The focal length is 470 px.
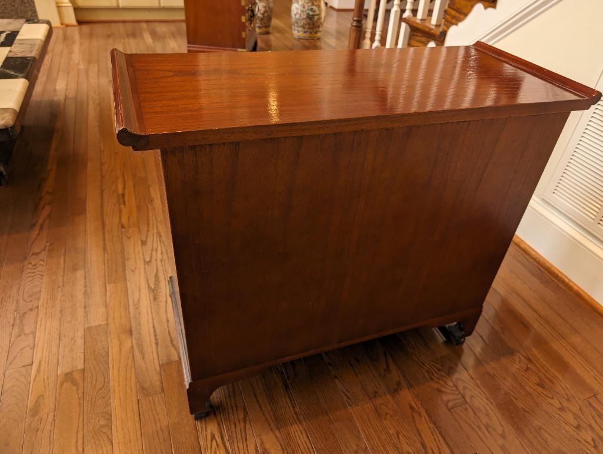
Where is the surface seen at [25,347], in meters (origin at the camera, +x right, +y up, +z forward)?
(-0.86, -0.38, 1.46)

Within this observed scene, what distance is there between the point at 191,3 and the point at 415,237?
2.63m

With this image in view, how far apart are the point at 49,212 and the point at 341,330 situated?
1444 millimetres

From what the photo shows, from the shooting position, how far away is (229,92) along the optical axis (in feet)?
3.21

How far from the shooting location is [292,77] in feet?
3.59

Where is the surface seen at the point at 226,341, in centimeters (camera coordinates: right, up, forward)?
(-19, -29, 119)

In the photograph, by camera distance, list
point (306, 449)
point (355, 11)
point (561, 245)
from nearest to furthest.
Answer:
point (306, 449)
point (561, 245)
point (355, 11)

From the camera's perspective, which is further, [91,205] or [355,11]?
[355,11]

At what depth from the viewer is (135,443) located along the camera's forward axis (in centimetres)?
124

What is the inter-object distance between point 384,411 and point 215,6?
2.79 meters

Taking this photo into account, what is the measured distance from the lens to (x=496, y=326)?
1.67 m

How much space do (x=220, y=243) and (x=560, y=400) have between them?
117 cm

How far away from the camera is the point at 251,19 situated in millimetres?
3398

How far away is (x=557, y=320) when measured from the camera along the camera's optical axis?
171cm

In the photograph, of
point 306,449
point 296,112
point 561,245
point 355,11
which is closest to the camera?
point 296,112

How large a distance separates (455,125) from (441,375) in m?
0.83

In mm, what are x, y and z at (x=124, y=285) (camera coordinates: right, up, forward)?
(-648, -214, 1716)

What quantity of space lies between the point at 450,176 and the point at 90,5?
4467 mm

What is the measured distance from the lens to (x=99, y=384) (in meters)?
1.37

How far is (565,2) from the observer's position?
5.49 feet

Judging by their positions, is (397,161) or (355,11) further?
(355,11)

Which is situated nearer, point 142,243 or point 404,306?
point 404,306

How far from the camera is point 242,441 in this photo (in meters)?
1.27
